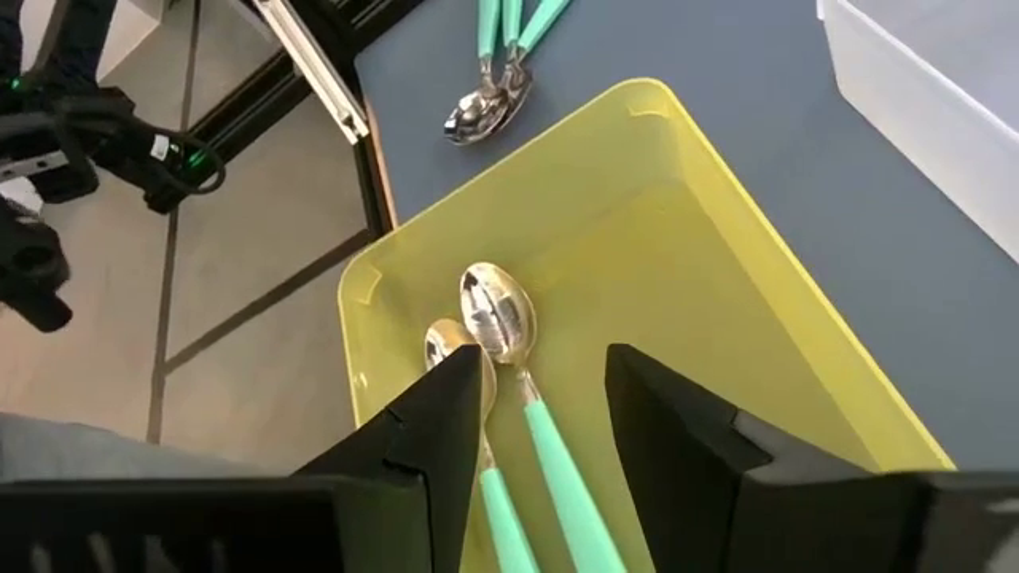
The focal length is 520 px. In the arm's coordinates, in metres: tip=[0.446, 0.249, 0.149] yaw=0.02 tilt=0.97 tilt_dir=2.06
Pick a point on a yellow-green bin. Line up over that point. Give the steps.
Yellow-green bin: at (613, 214)
Going straight down, the gripper lands at: (716, 458)
Gap right in the picture ≈ -0.029 m
Gap up in the picture ≈ 0.127 m
Picture right, in the arm's axes = (cos(yaw), sin(yaw)) = (cos(0.02), sin(0.02)) = (1.000, 0.020)
Picture up, in the arm's axes = (-sin(yaw), cos(yaw)) = (-0.020, 1.000)
Move = gap right * picture right + gap up * picture up = -0.029 * (1.000, 0.020) + 0.127 * (-0.020, 1.000) = (-0.032, 0.126) m
Target = tip + move = (0.446, 0.249) + (-0.032, 0.126) = (0.414, 0.375) m
Length of the move = sqrt((-0.032)^2 + 0.126^2) = 0.130 m
Lined up before moving (within 0.02 m)? 0.130 >= 0.02, so no
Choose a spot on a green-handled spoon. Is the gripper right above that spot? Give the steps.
Green-handled spoon: at (497, 307)
Going straight down, the gripper lands at: (716, 458)
Gap right in the picture ≈ -0.085 m
Gap up in the picture ≈ 0.075 m
Picture right, in the arm's axes = (cos(yaw), sin(yaw)) = (cos(0.02), sin(0.02)) = (1.000, 0.020)
Picture up, in the arm's axes = (-sin(yaw), cos(yaw)) = (-0.020, 1.000)
Move = gap right * picture right + gap up * picture up = -0.085 * (1.000, 0.020) + 0.075 * (-0.020, 1.000) = (-0.087, 0.073) m
Target = tip + move = (0.446, 0.249) + (-0.087, 0.073) = (0.359, 0.322) m
Length of the move = sqrt((-0.087)^2 + 0.073^2) = 0.114 m
Lined up (within 0.02 m)? 0.114 >= 0.02, so no
